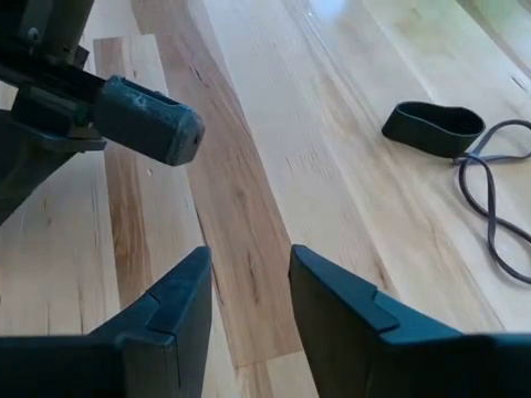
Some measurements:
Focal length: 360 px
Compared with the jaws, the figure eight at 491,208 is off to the right.
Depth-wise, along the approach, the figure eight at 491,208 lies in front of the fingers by 9.3 cm.
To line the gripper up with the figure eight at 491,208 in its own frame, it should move 14.3 cm right and 2.0 cm down.
